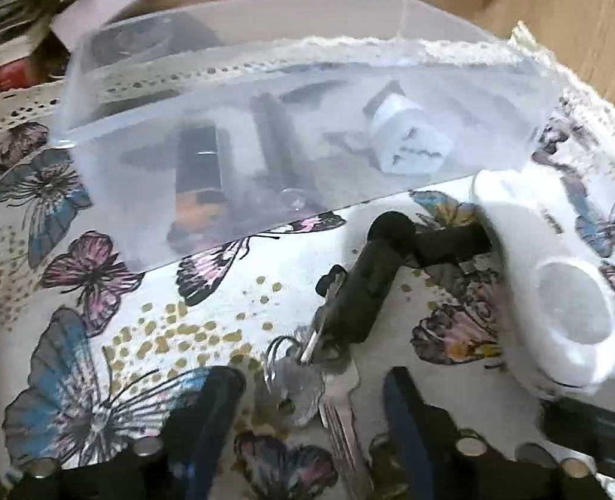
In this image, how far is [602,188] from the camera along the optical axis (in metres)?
0.224

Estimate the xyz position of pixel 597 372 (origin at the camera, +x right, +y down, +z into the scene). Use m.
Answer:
(0.090, 0.035, 0.083)

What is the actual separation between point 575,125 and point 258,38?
0.322m

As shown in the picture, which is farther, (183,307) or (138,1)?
(138,1)

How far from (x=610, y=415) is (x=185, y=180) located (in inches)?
6.36

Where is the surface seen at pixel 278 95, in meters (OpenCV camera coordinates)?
(-0.009, -0.051, 0.114)

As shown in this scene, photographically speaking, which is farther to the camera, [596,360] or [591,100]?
[591,100]

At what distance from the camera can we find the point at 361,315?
12.6 centimetres

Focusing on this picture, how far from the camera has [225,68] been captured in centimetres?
27.6

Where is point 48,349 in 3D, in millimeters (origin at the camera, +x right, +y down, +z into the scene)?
(-105, 38, 118)

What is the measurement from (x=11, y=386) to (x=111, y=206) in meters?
0.086

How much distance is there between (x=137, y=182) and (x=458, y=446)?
0.400ft

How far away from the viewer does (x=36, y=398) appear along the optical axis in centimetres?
10.5

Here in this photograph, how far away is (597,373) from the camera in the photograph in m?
0.083

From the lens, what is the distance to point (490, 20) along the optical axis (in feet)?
1.284

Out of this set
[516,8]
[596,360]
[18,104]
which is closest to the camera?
[596,360]

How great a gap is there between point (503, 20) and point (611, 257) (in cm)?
37.5

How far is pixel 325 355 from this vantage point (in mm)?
128

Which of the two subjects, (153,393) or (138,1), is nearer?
(153,393)

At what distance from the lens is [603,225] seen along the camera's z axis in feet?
0.650

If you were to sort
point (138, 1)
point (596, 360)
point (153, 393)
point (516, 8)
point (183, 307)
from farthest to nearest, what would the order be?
point (516, 8) > point (138, 1) > point (183, 307) > point (153, 393) > point (596, 360)

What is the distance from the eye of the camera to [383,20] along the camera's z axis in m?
0.275
